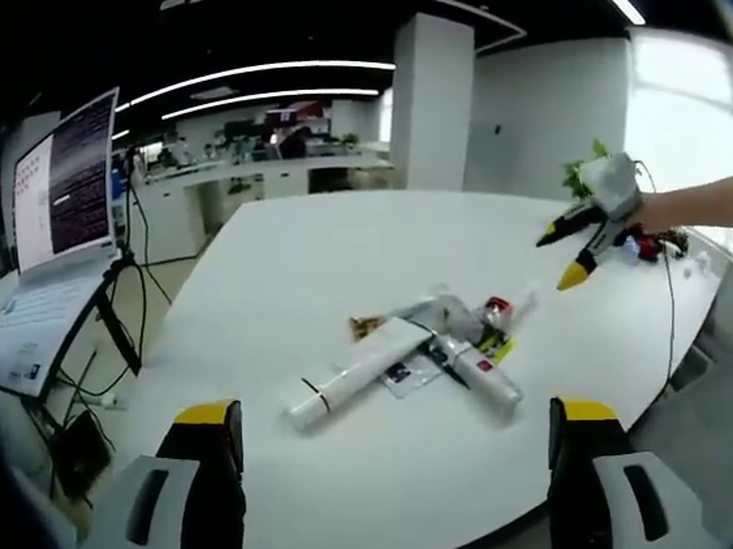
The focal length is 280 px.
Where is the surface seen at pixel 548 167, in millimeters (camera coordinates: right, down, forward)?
(1797, -1108, 2169)

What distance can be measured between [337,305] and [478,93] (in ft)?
12.55

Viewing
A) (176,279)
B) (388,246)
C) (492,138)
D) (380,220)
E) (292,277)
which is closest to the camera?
(292,277)

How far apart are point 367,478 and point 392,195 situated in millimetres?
1056

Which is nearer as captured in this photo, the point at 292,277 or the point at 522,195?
the point at 292,277

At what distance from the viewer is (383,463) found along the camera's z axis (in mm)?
195

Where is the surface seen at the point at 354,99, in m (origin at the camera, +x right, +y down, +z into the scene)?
(-0.316, -3.735, 5.029)

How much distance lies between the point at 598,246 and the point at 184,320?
610 mm

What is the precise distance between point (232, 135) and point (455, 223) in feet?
17.16

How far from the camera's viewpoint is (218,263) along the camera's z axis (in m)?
0.54

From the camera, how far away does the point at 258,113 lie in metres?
4.46

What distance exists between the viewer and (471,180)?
338.7 centimetres

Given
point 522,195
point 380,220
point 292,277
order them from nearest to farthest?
point 292,277, point 380,220, point 522,195

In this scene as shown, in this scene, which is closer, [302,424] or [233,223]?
[302,424]

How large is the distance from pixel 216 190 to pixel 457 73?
9.658 ft

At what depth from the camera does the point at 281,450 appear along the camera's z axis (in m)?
0.20

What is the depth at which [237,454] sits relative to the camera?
77mm

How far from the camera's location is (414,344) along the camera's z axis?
12.07 inches

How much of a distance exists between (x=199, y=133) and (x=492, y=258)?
5.75 metres

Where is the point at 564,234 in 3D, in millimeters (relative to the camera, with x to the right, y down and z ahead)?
(293, -63, 332)

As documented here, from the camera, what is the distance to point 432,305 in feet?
1.31

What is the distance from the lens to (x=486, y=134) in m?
2.94
